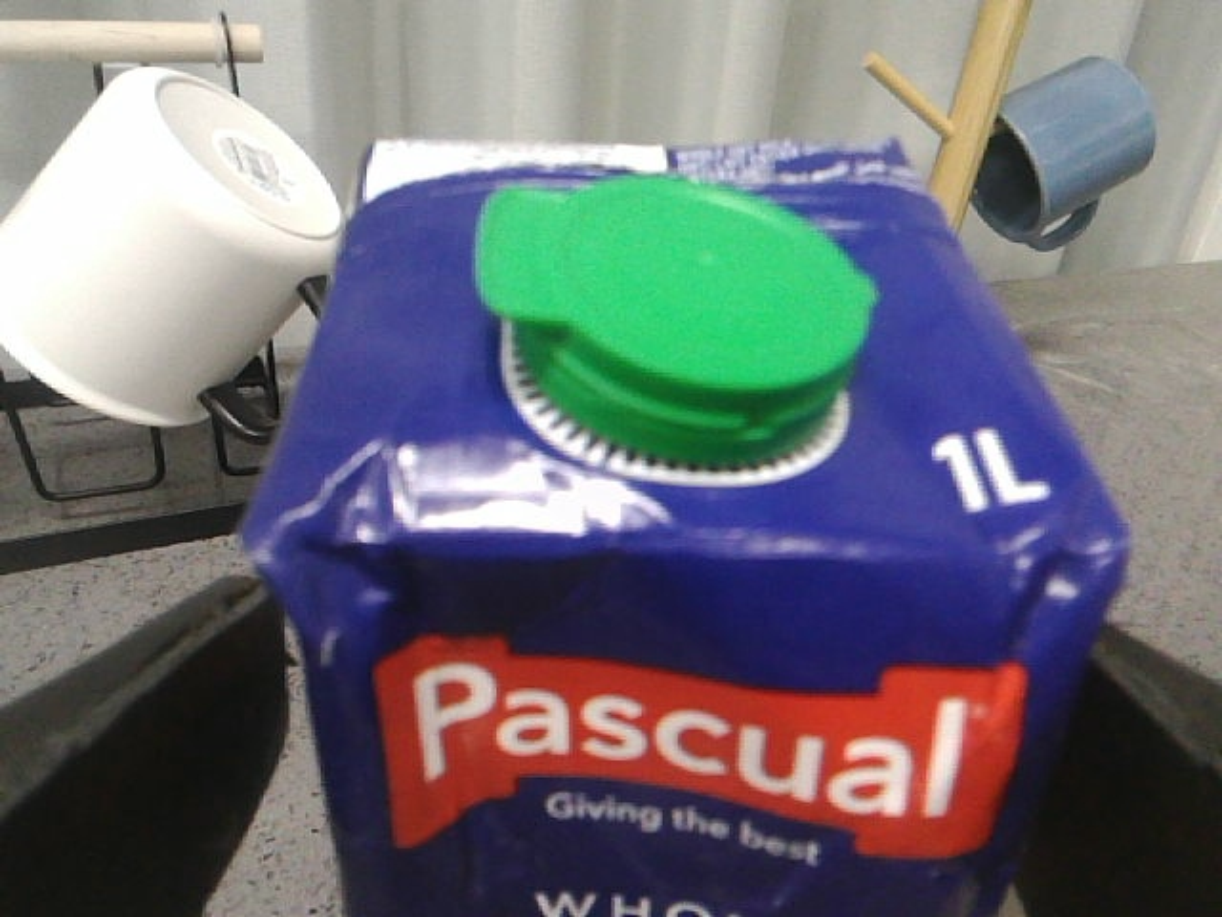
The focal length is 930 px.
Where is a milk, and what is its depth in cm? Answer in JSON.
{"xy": [690, 575], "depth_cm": 6.0}
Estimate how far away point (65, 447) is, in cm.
41.1
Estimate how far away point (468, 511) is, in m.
0.06
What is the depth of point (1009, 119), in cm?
45.0
